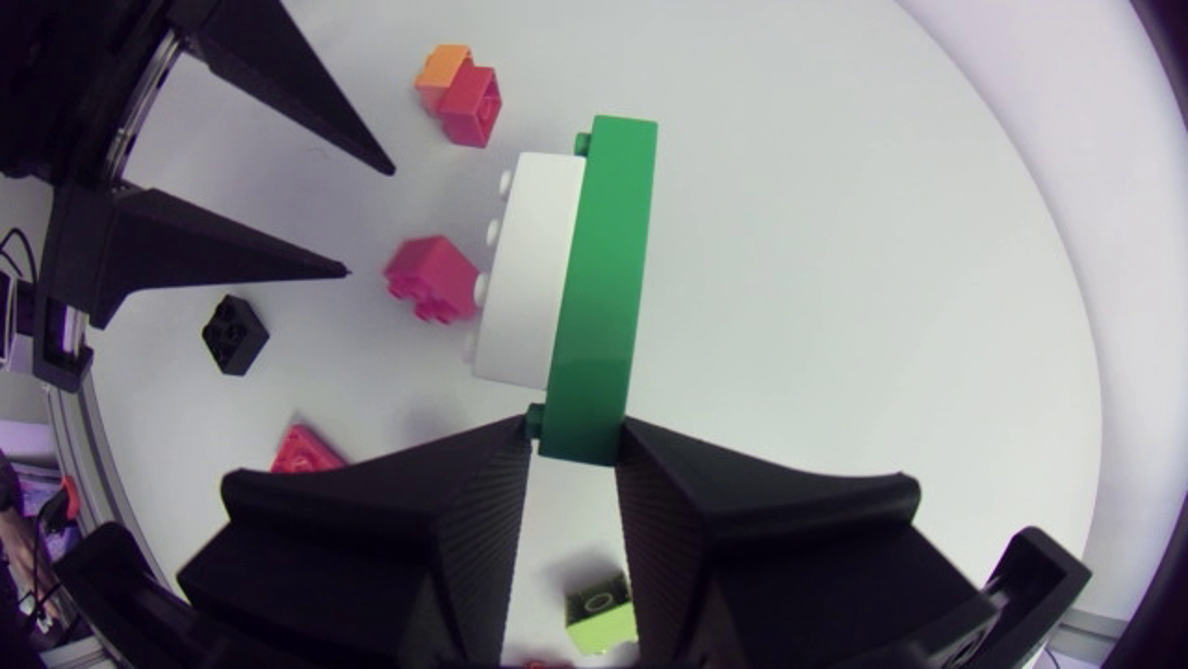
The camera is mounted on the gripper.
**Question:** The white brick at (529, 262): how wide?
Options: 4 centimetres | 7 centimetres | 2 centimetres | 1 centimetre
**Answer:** 2 centimetres

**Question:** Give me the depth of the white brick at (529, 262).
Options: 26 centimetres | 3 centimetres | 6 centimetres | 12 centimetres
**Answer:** 12 centimetres

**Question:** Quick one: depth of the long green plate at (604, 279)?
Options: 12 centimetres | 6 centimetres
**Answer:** 12 centimetres

